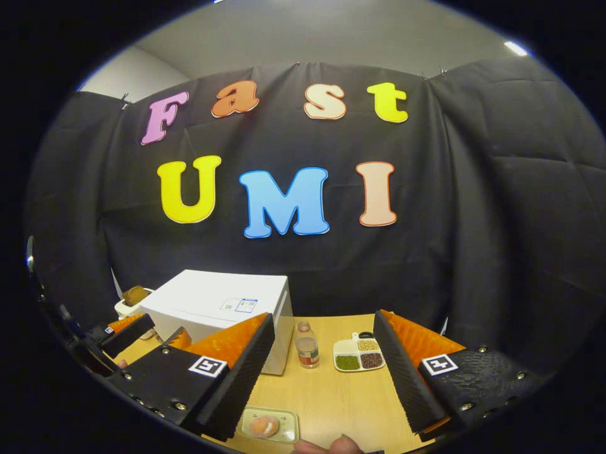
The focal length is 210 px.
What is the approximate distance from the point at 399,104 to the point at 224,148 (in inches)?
31.71

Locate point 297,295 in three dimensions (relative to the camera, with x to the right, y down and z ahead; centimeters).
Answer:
(-2.6, 31.3, 77.6)

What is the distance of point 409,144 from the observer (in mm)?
705

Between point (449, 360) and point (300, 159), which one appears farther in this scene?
point (300, 159)

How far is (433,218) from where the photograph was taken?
2.323 ft

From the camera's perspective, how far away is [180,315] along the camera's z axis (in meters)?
0.392

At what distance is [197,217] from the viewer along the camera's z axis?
2.457 ft

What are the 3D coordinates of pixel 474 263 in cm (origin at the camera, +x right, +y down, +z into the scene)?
(59.8, 14.6, 51.2)

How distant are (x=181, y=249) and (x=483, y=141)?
1303 mm

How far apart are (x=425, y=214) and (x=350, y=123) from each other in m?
0.527

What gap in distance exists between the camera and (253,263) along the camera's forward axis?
2.525ft

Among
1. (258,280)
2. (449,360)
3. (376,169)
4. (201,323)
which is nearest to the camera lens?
(449,360)

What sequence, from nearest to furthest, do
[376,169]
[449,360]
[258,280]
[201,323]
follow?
1. [449,360]
2. [201,323]
3. [258,280]
4. [376,169]

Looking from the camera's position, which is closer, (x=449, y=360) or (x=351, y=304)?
(x=449, y=360)

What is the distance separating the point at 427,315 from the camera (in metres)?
0.732

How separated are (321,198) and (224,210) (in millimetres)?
379

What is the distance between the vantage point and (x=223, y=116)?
0.701 m

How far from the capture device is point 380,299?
2.487 feet

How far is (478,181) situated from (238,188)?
0.915 meters

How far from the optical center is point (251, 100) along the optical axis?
69.6cm

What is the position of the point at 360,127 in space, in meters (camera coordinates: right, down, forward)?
(0.223, -0.462, 0.708)

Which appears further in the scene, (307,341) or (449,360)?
(307,341)

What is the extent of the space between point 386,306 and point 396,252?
0.275 m
